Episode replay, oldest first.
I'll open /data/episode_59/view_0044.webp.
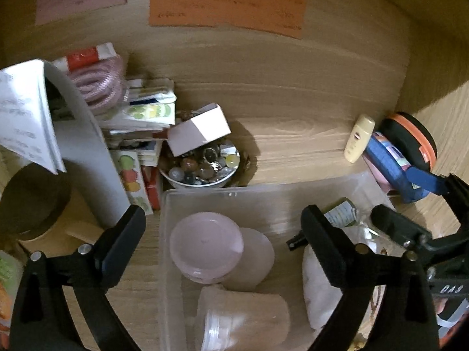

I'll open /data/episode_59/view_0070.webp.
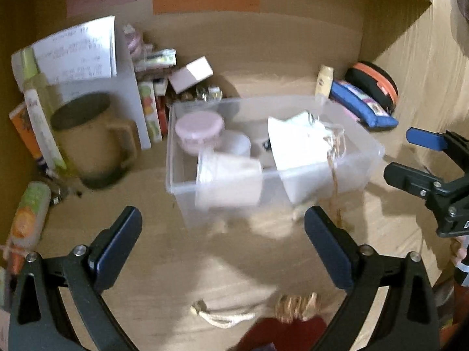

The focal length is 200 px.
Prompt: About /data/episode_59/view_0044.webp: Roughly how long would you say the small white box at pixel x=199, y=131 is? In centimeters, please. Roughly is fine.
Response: 7

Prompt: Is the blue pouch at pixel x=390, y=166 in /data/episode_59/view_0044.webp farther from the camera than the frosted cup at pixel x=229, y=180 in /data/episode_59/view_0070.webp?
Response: yes

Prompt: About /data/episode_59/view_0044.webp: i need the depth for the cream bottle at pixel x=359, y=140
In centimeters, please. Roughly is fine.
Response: 33

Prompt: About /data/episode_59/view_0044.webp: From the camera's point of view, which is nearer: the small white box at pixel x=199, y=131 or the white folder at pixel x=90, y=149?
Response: white folder

